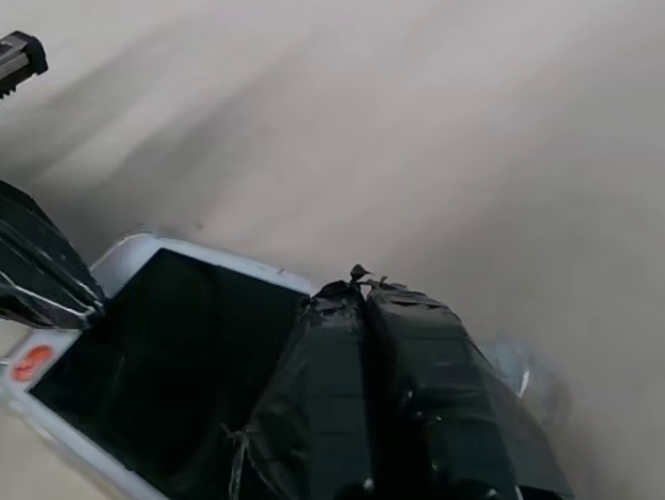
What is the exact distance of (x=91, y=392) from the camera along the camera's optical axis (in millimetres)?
119

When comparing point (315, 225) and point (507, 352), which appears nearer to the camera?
point (507, 352)

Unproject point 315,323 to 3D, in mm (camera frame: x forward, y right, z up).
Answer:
(78, -2, -10)

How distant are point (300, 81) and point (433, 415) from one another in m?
0.139

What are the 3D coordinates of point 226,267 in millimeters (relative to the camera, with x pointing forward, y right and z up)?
(133, -25, -4)

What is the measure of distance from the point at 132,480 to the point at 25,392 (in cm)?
3.9

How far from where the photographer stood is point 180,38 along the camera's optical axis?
22.6 centimetres

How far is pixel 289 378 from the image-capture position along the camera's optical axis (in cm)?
6.8

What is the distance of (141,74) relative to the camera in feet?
0.710

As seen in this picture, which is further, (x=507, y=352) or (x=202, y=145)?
(x=202, y=145)

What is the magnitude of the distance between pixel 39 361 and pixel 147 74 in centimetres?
12.7

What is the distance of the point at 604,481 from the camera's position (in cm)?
8.2

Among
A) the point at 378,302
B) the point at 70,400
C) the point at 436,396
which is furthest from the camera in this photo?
the point at 70,400

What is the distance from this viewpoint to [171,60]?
0.709ft

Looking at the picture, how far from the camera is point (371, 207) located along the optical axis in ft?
0.435

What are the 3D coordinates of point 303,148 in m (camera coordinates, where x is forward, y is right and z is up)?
(0.156, -0.008, 0.028)

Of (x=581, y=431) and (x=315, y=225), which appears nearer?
(x=581, y=431)

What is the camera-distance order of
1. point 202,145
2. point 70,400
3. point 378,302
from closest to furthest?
point 378,302, point 70,400, point 202,145

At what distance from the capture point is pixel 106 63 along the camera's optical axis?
0.232 meters

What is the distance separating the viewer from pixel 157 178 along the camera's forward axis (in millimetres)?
167

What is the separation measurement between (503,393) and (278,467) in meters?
0.028

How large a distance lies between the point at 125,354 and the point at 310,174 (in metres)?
0.063

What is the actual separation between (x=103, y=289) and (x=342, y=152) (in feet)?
0.227
